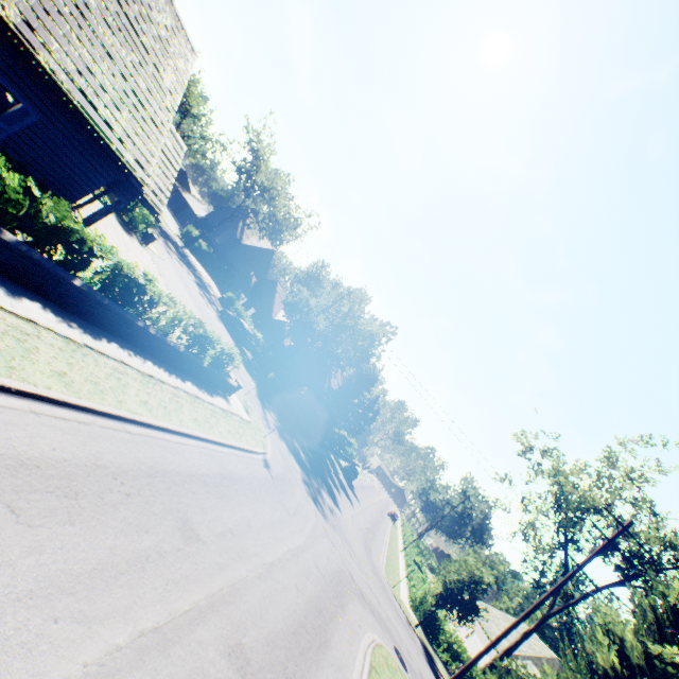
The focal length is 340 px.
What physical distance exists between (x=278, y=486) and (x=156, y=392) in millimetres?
8064

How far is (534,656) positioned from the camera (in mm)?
33000

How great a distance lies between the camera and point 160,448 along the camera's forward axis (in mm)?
9008

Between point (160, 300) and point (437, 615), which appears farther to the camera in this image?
point (437, 615)

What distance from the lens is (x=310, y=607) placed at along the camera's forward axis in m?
11.0

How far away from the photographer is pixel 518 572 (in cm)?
7881

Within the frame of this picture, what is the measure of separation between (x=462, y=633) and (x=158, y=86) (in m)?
54.7

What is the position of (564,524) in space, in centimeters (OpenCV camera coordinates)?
(1706, 1401, 2569)

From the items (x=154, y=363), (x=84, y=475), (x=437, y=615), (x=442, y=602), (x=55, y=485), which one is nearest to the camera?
(x=55, y=485)

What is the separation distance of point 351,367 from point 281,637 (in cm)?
3523

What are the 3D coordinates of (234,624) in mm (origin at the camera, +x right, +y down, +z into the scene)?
(-2229, 6077, 7242)

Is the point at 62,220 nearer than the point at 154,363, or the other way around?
the point at 62,220

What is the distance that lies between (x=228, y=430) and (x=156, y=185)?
964cm

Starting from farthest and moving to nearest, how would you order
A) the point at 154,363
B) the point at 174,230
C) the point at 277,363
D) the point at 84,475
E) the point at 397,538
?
the point at 397,538
the point at 174,230
the point at 277,363
the point at 154,363
the point at 84,475

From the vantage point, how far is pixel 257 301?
2014 inches

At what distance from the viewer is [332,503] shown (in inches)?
977

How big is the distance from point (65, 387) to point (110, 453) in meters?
1.65

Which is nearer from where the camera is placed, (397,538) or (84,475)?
(84,475)

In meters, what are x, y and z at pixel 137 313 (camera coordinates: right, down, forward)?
(-6.99, -0.90, 11.74)

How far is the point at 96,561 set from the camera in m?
5.29

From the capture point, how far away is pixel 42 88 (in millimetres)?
8023

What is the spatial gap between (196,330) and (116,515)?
861 cm

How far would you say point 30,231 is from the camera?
8250 mm
